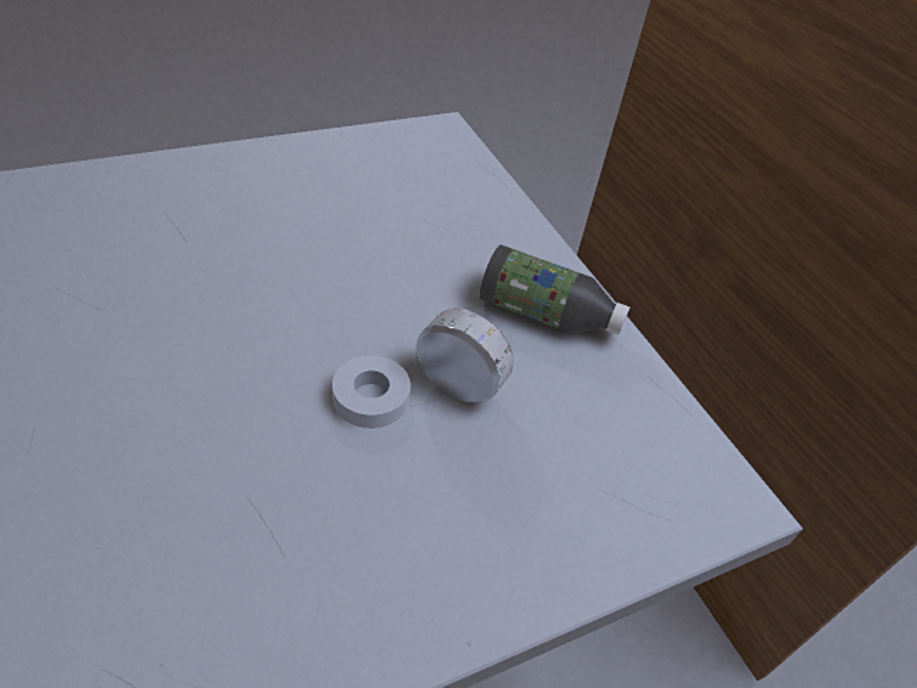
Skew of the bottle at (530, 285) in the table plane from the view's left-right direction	24 deg
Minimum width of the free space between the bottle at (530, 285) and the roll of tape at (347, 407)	0.13 m
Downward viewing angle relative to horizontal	46 deg
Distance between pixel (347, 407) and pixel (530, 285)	0.22 m
